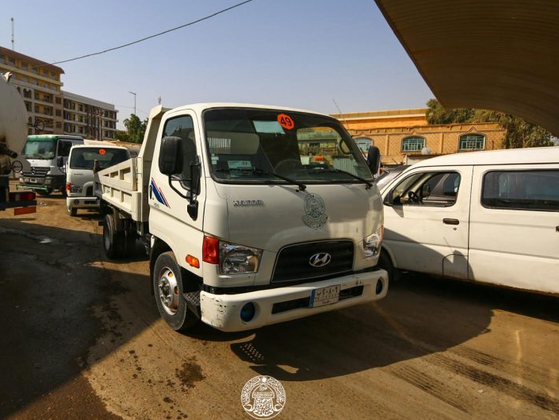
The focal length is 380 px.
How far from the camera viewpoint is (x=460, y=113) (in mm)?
41957

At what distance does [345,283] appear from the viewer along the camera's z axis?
335cm

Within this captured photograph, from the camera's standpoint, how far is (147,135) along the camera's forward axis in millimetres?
4795

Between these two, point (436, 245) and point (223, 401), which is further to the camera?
point (436, 245)

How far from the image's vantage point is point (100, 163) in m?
10.8

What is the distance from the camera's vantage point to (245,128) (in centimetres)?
361

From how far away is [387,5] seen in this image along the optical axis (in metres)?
7.21

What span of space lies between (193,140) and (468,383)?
3166 millimetres

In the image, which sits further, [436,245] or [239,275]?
[436,245]

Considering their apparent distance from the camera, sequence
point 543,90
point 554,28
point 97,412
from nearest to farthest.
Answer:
point 97,412, point 554,28, point 543,90

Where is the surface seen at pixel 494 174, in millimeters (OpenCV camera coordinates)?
(2678, -456, 4827)

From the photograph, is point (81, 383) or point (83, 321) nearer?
point (81, 383)

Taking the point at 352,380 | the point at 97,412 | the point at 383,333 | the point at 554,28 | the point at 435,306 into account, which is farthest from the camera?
the point at 554,28

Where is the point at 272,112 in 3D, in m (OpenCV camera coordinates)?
(-0.08, -1.00, 3.81)

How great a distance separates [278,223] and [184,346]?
1.64m

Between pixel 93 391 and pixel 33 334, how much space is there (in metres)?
1.41

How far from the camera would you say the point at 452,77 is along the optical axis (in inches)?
446

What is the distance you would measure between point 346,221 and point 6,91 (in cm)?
705

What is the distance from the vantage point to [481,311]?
489cm

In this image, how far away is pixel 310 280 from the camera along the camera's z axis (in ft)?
10.8

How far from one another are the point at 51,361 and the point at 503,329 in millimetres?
4637

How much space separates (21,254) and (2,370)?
4.46 metres

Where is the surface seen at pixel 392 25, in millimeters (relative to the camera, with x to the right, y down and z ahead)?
(2399, -3951, 8008)
